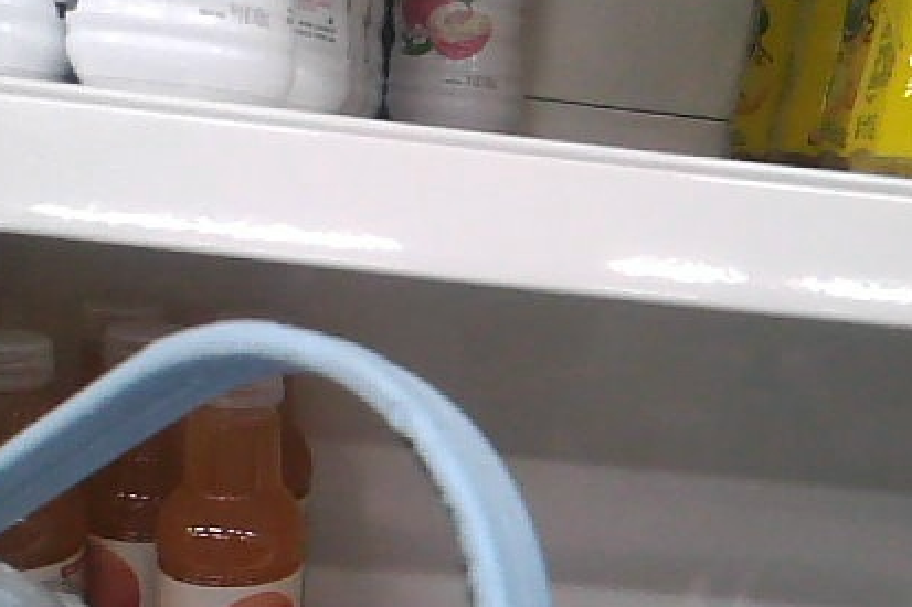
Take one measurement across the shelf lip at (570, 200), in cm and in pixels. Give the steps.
Real span ≈ 3.1 cm
Endpoints: (561, 291), (577, 144)
Span in pixels = √((577 − 561)² + (291 − 144)²) = 148 px
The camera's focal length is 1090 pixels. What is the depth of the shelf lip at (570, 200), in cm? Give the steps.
Depth = focal length × real span ÷ span in pixels = 1090 × 3.1 ÷ 148 = 22.8 cm
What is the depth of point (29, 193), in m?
0.232
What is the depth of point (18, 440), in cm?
15.7
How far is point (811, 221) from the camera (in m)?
0.241
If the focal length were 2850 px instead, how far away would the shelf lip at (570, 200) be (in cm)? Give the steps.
Depth = focal length × real span ÷ span in pixels = 2850 × 3.1 ÷ 148 = 59.7 cm
